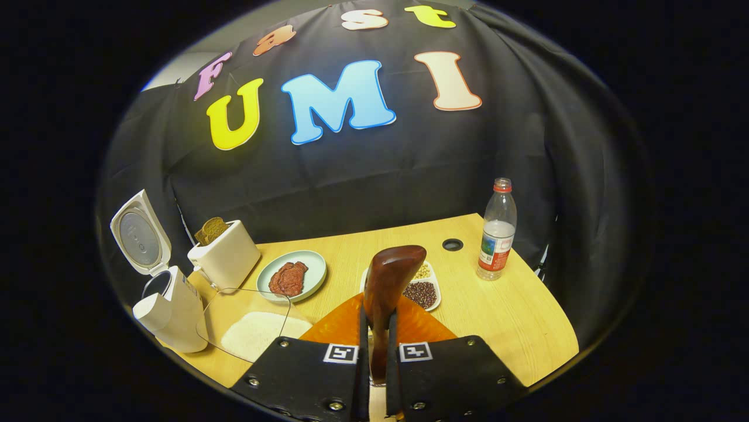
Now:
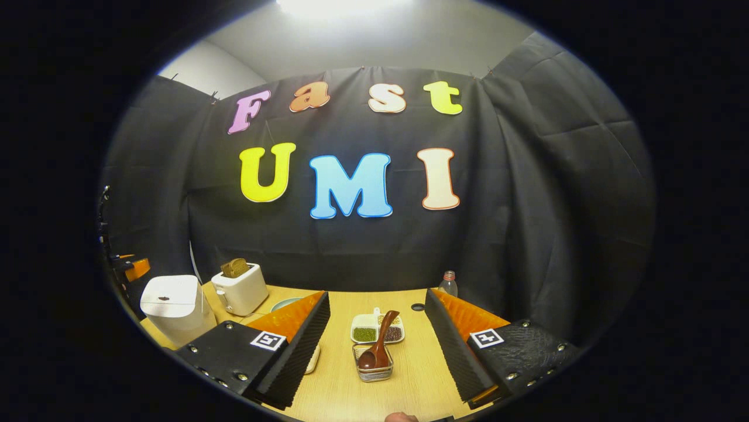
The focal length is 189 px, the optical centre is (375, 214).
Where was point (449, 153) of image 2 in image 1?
[454, 56]
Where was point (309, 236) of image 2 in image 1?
[296, 168]
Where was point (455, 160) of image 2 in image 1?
[463, 62]
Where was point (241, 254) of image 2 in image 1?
[227, 214]
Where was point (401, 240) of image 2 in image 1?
[415, 154]
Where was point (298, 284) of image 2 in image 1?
[295, 234]
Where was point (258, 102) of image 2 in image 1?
[220, 63]
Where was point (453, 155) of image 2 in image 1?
[459, 57]
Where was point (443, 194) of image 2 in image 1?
[458, 94]
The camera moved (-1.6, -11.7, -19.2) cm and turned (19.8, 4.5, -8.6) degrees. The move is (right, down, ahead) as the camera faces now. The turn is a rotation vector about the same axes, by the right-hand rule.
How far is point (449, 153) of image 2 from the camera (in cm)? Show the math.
Same point in image 1: (454, 56)
Lens distortion: too large to triangulate
Estimated depth ≈ 78.4 cm
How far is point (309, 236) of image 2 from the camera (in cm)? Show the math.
Same point in image 1: (296, 168)
Lens distortion: too large to triangulate
Estimated depth ≈ 79.8 cm
